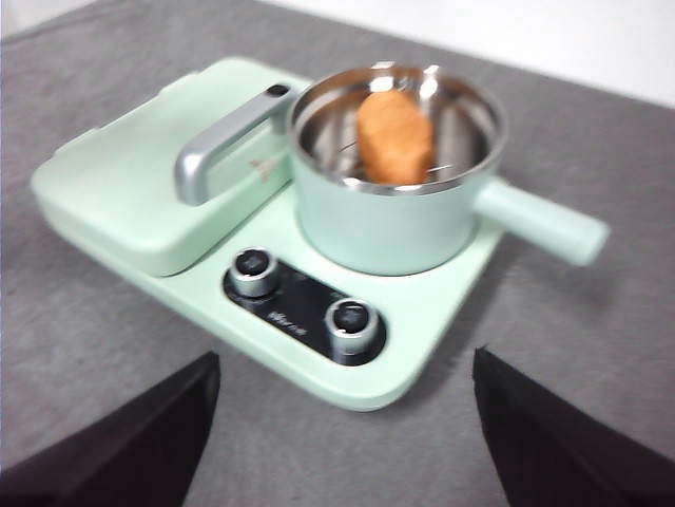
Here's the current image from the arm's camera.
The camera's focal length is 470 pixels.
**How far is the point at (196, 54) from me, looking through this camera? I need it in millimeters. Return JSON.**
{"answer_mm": 723}

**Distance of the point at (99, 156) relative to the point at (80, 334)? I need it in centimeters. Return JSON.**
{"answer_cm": 14.8}

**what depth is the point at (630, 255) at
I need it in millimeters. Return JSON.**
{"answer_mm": 446}

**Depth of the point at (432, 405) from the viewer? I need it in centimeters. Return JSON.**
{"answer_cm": 34.8}

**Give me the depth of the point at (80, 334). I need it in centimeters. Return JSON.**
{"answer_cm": 39.1}

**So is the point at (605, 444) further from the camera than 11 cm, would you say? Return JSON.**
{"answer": false}

